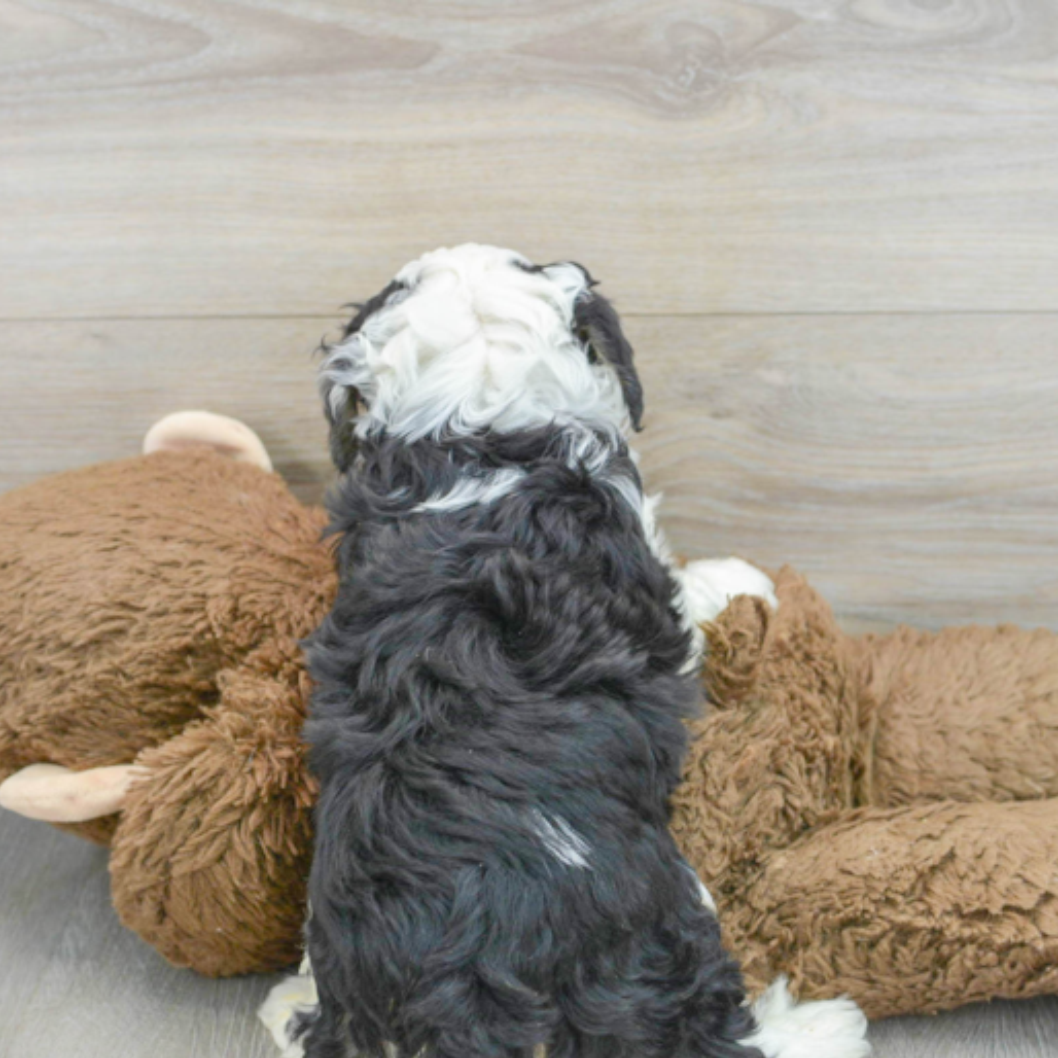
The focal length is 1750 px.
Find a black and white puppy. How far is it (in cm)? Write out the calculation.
Position in the image: (515, 727)
Endpoints: (453, 252), (552, 1054)
Size in pixels = sqrt((552 - 453)^2 + (1054 - 252)^2) = 808 px
Physical size: about 28.6 cm
Depth = focal length * physical size / size in pixels = 1750 * 28.6 / 808 = 61.9 cm
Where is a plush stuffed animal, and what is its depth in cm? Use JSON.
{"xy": [774, 795], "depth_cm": 67.4}
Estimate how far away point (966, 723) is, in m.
0.723
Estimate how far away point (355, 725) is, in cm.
61.6
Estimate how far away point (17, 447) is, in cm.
79.6
